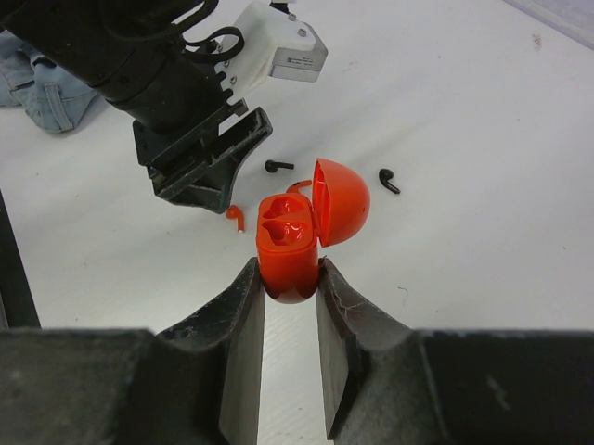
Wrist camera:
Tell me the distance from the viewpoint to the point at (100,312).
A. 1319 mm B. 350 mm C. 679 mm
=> B
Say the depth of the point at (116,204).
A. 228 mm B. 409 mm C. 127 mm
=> B
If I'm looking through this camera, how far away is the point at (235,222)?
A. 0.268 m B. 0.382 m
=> B
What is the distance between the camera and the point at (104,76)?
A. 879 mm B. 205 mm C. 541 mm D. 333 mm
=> B
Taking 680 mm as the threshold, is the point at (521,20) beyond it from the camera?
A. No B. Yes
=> A
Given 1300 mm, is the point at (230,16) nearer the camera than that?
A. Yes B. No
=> A
